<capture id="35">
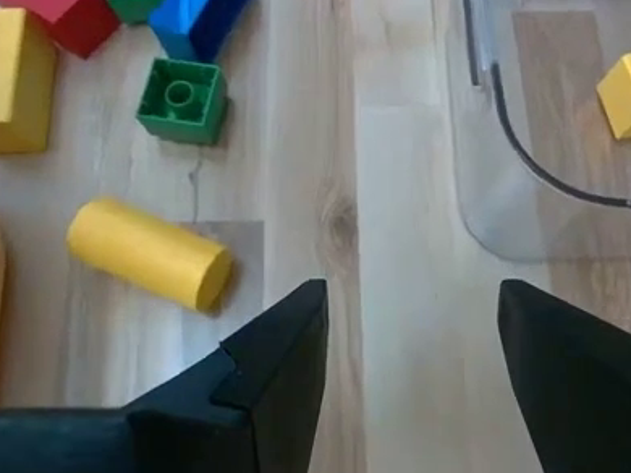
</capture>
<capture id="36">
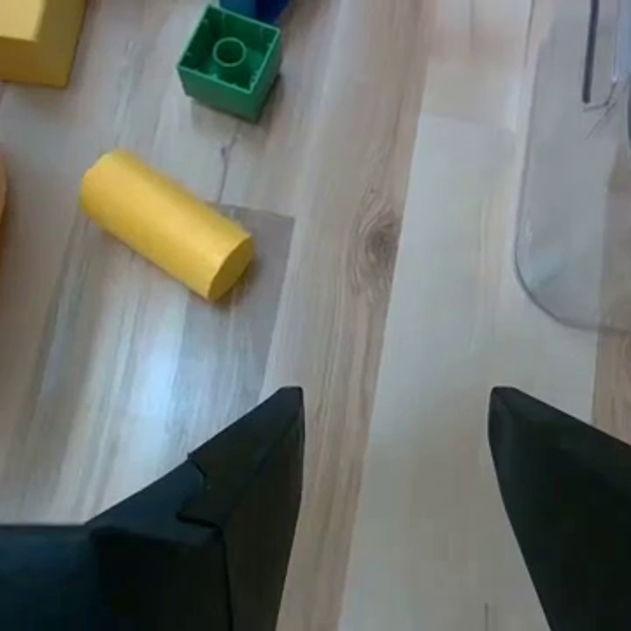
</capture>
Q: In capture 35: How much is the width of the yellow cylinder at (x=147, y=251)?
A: 0.030m
